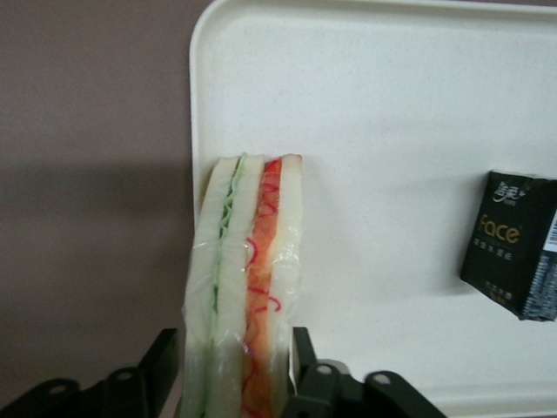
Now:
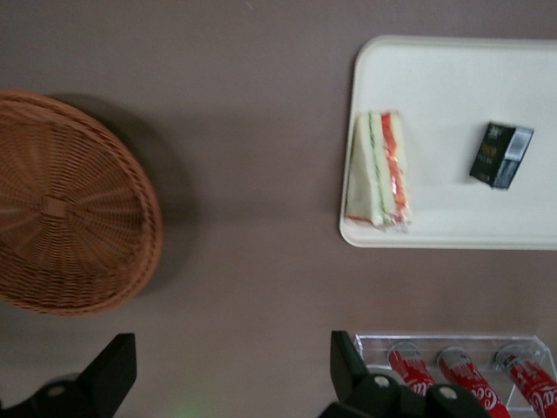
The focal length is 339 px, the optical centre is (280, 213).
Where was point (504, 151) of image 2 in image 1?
[541, 235]
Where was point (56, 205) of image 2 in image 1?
out of view
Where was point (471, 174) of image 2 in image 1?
[463, 278]
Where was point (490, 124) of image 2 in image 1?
[493, 175]
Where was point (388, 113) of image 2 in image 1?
[280, 158]
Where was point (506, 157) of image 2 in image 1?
[548, 248]
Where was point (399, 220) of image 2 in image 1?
out of view
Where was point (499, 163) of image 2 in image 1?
[534, 261]
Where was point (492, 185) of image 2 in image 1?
[520, 311]
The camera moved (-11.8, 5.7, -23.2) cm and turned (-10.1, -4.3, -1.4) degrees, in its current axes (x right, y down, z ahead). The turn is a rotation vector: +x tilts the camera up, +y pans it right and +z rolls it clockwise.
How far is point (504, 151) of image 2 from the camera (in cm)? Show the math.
Match in image 1: (541, 235)
Lens distortion: small
Corrected for the turn = (541, 235) rotated by (10.1, 4.3, 1.4) degrees = (585, 182)
Parallax in x = 585 − 504 = 81 px
Pixels from centre = 585 − 280 = 305 px
Depth = (focal length × move right − pixels from centre × move ahead) ÷ parallax = (339 × (-11.8) − 305 × (-23.2)) ÷ 81 = (-4000.2 − (-7076)) ÷ 81 = 3075.8 ÷ 81 = 38.0 cm
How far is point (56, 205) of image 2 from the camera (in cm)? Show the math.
Match in image 1: out of view, so can't triangulate
Depth by eye ≈ 44.0 cm
